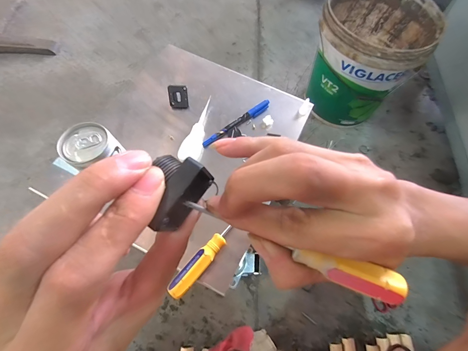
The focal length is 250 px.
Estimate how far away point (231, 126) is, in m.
0.411
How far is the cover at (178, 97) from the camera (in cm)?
42.1
